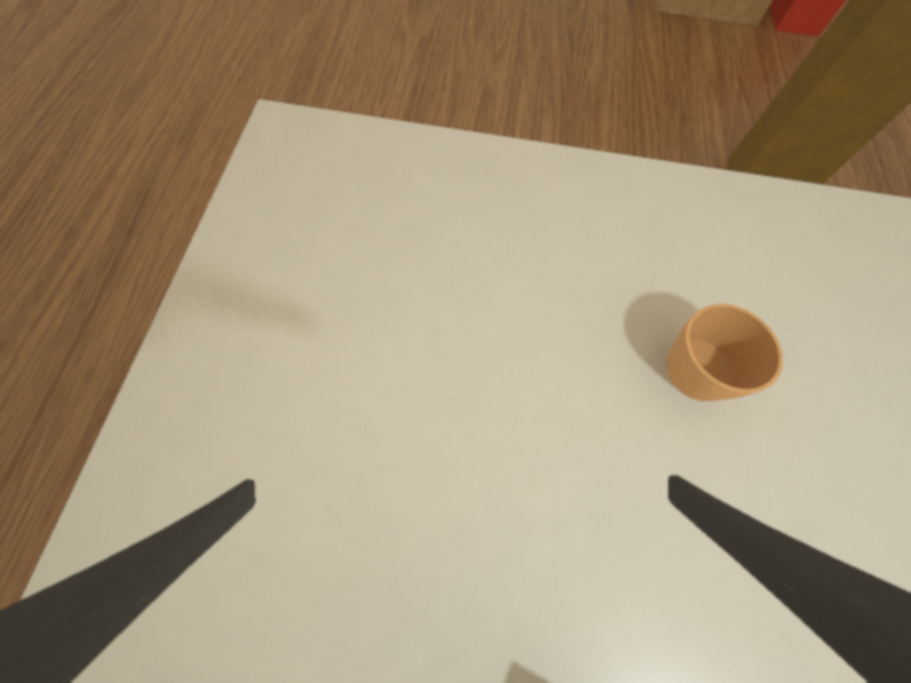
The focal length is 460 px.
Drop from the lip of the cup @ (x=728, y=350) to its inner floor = 3.9 centimeters
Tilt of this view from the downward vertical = 25°
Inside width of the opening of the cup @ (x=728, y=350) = 5.8 centimeters
